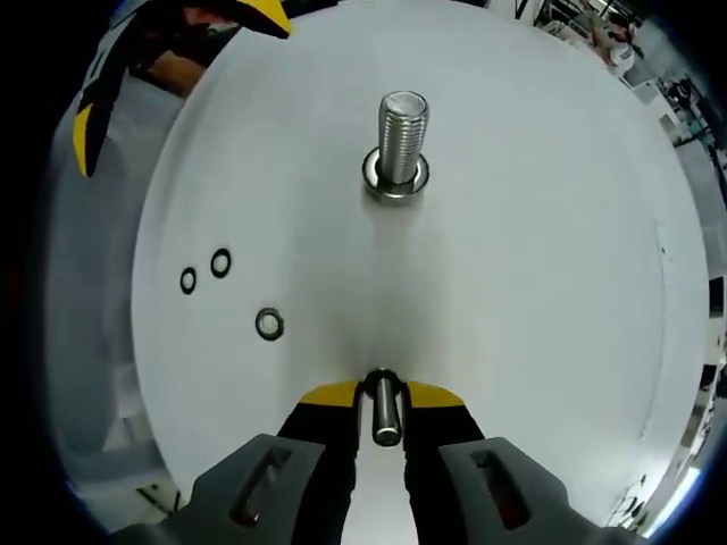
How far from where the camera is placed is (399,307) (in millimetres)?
126

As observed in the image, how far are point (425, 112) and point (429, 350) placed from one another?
0.112 m

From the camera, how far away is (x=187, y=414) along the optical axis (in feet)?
0.398

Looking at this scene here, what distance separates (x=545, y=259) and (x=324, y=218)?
142 mm

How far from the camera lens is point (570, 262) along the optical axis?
0.126 m

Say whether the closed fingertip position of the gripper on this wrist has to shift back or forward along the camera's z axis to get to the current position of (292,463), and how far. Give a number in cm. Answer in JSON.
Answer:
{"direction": "back", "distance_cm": 7.8}

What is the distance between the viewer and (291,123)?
0.144 metres

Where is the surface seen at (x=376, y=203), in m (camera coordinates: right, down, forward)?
(0.003, -0.042, 0.134)

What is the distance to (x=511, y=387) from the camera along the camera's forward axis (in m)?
0.119

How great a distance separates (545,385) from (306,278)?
0.552 feet

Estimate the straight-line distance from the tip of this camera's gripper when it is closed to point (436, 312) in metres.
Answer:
0.053

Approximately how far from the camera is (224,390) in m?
0.123

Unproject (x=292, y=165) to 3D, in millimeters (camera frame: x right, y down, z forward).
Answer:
(-51, -73, 139)

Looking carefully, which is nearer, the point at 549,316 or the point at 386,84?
the point at 549,316

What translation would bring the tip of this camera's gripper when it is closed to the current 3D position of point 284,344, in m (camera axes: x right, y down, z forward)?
(-0.053, -0.024, 0.000)

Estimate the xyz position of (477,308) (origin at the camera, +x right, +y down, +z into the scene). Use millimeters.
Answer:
(59, 17, 125)

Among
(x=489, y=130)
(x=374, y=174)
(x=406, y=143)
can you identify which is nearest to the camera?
(x=406, y=143)

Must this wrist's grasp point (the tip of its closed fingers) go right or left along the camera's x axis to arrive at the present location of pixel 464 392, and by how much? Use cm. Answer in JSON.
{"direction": "right", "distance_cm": 4.9}

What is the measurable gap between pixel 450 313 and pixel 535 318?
2.33 inches

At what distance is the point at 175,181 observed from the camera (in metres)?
0.144

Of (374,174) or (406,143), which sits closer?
(406,143)

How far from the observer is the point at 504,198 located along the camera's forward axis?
133 millimetres

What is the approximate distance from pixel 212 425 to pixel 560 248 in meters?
0.274

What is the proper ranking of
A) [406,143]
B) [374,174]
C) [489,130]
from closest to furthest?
[406,143], [374,174], [489,130]

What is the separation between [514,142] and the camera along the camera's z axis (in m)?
0.138

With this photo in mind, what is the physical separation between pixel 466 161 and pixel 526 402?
162 mm
